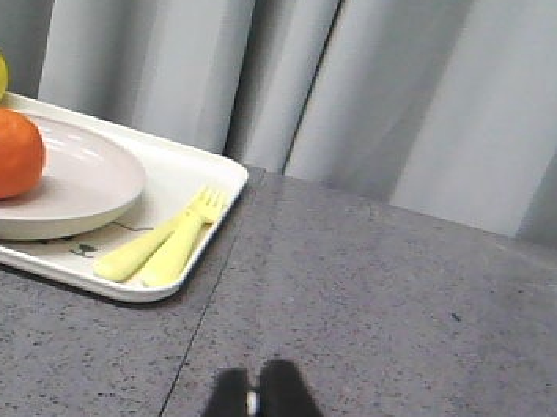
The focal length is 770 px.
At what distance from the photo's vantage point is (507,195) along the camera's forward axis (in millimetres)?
704

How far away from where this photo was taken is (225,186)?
2.224 ft

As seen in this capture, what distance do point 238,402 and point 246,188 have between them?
23.48 inches

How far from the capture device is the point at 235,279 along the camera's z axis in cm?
53.1

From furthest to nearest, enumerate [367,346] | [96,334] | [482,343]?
[482,343], [367,346], [96,334]

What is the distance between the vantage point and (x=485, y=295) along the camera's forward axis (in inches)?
23.48

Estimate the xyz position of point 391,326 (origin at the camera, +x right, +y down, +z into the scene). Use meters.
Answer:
(0.075, 0.079, 0.519)

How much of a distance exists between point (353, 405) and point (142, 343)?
122 millimetres

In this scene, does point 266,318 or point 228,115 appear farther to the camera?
point 228,115

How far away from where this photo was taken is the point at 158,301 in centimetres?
48.1

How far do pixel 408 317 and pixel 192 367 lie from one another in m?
0.179

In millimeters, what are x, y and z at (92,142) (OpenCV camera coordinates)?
(-165, -58, 678)

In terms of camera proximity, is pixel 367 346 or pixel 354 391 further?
pixel 367 346

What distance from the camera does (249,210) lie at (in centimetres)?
65.0

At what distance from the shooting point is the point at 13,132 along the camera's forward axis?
0.525 metres

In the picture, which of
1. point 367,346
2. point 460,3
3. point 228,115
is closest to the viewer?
point 367,346

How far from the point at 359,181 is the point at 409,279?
16.5cm

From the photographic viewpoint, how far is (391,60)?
680 millimetres

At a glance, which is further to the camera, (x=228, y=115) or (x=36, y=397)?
(x=228, y=115)

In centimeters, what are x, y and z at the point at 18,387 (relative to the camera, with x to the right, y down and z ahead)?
(-12.6, 8.7, 37.3)

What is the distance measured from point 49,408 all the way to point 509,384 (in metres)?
0.279

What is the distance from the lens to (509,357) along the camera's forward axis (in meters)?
0.513

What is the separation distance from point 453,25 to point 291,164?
0.632 ft
